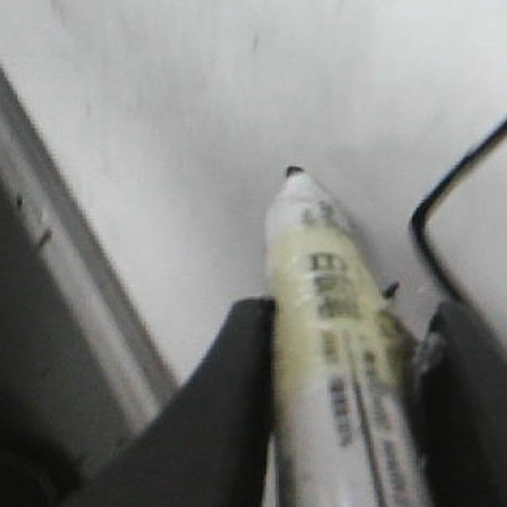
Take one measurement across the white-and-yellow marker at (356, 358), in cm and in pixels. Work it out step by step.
True size ≈ 1.6 cm
Endpoints: (274, 363), (407, 356)
Apparent size = √((407 - 274)² + (363 - 356)²) = 133 px
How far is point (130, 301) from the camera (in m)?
0.218
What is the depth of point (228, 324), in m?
0.107
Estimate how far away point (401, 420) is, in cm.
8.4
